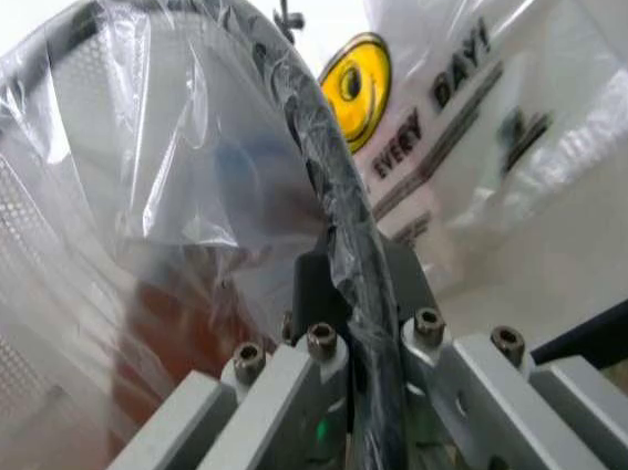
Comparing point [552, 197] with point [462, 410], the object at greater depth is point [552, 197].
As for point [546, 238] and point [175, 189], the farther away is point [546, 238].
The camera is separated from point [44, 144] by 169 millimetres.
